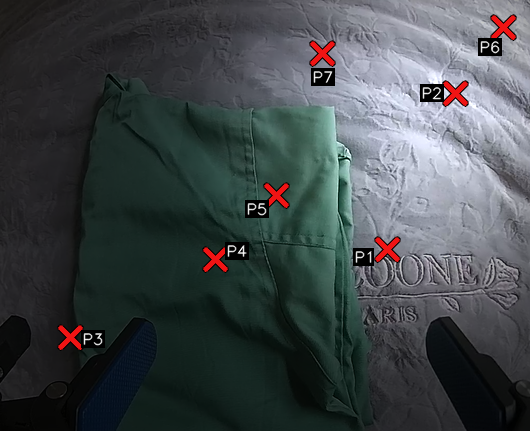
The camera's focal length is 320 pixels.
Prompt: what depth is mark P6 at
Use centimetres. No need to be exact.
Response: ~31cm

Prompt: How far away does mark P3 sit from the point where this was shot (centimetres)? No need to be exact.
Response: ~30cm

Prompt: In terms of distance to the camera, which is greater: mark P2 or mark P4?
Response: mark P2

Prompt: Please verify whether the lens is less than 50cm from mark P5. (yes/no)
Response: yes

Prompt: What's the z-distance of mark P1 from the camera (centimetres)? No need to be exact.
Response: ~27cm

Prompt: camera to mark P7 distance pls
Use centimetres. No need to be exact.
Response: ~33cm

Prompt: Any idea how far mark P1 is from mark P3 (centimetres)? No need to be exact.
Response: ~35cm

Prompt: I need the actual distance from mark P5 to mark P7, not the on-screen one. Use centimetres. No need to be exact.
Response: ~19cm

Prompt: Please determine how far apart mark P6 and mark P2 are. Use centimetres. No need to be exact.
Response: ~20cm

